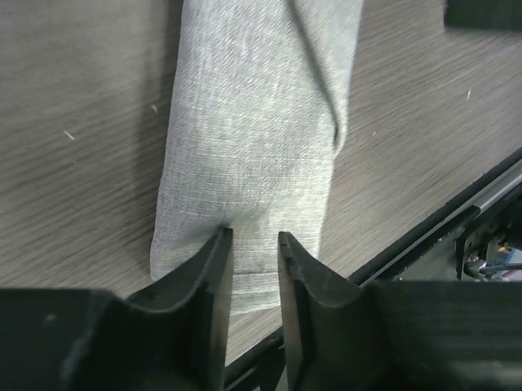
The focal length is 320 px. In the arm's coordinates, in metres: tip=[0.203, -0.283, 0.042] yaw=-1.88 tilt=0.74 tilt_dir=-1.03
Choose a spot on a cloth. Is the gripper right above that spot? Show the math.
Cloth: at (258, 122)
Where the gripper would land: (245, 229)
Offset right in the picture ≈ 0.007 m
Offset up in the picture ≈ 0.051 m
Picture right, in the arm's axes = (cos(yaw), sin(yaw)) = (cos(-1.88), sin(-1.88)) = (-0.304, -0.953)
Picture up, in the arm's axes = (-sin(yaw), cos(yaw)) = (0.953, -0.304)
Move = offset right × picture right + offset up × picture up = 0.007 × (-0.304, -0.953) + 0.051 × (0.953, -0.304) = (0.046, -0.022) m
Target = tip + move = (0.203, -0.283) + (0.046, -0.022) = (0.249, -0.305) m
Distance to move = √(0.046² + (-0.022)²) = 0.051 m
Lined up (within 0.02 m)? 0.051 ≥ 0.02, so no
